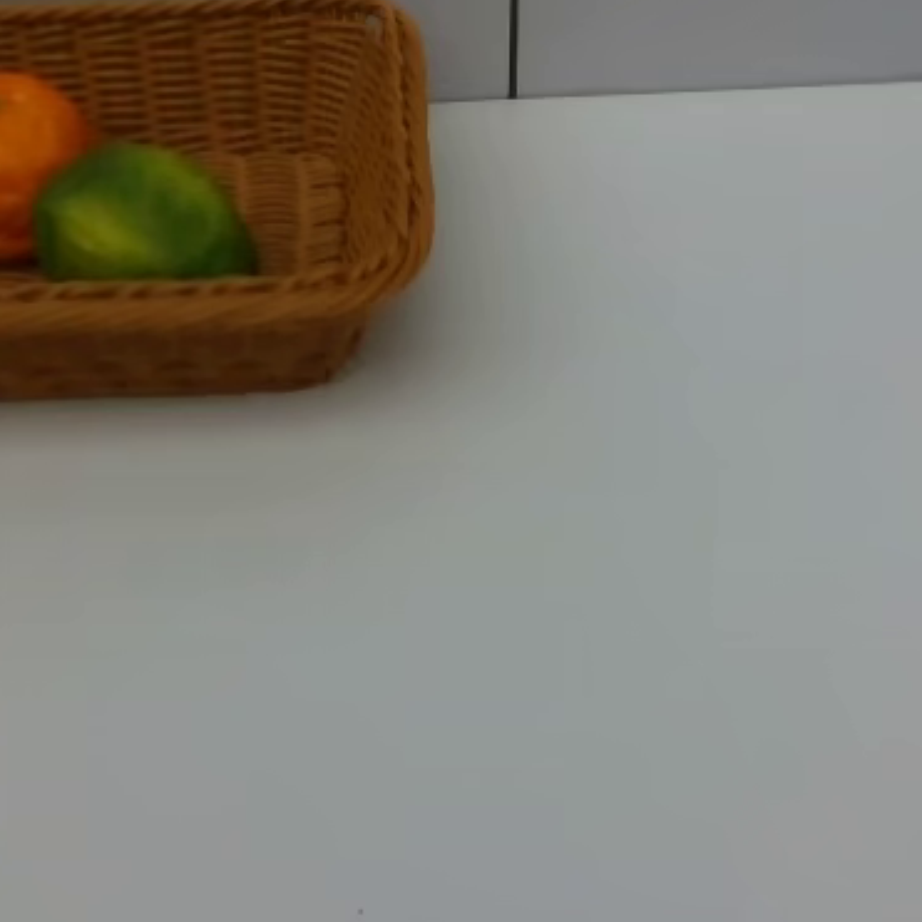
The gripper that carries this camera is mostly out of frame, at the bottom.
Prompt: Which way should I jog the tool to line it up with the green round fruit at <137, 209>, left or right?
Response: left

Prompt: How far does the arm still need to advance before the fingertips are even with the green round fruit at <137, 209>, in m? Leave out the unit.
Response: 0.408

